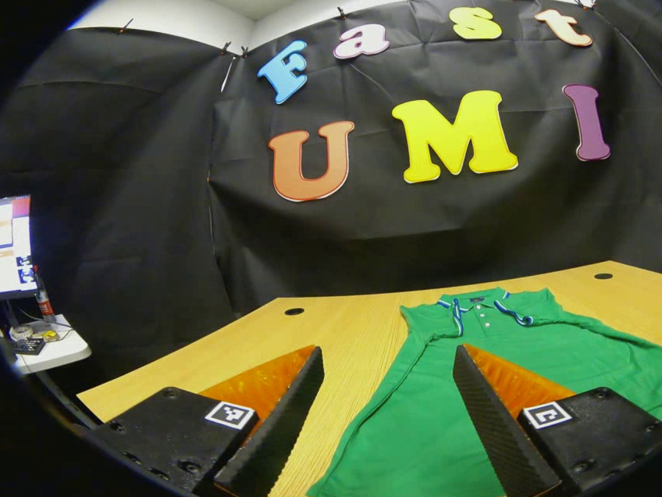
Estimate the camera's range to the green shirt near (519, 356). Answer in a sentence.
The green shirt near (519, 356) sits about 233 millimetres away.
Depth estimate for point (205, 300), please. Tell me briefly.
Looks like 812 millimetres.
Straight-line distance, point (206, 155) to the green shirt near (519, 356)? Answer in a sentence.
It's about 1114 millimetres.
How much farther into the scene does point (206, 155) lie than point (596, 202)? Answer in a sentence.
That's about 450 millimetres.
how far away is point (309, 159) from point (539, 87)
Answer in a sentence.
My estimate is 765 millimetres.
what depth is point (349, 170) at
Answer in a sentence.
It's 705 millimetres away.
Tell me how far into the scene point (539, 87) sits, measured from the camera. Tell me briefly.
372 millimetres or so.
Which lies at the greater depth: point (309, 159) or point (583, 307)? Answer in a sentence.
I'd go with point (309, 159).
